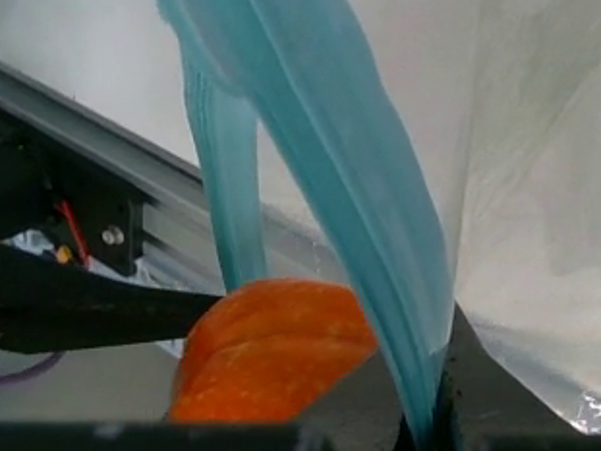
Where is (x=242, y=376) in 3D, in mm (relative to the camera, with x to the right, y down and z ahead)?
(-10, 28, 146)

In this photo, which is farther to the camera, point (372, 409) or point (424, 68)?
point (424, 68)

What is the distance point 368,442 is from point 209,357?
0.09 m

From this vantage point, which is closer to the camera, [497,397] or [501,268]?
[497,397]

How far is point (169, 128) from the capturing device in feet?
1.55

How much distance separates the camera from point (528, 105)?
30.8cm

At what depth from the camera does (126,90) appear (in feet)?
1.59

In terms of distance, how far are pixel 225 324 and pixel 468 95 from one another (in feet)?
0.64

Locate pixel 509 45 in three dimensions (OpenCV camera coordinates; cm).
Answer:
(8.7, -7.5, 30.6)

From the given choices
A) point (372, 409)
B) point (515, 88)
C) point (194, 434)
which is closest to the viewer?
point (194, 434)

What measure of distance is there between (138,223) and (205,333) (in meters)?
0.36

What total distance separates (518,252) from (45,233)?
0.37m

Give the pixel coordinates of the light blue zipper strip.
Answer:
(335,95)

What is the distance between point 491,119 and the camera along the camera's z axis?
0.32 m

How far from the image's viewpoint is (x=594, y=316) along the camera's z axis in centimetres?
32.0

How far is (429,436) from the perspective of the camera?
0.09 meters

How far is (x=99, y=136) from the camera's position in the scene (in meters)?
0.51

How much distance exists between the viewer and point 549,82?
299mm
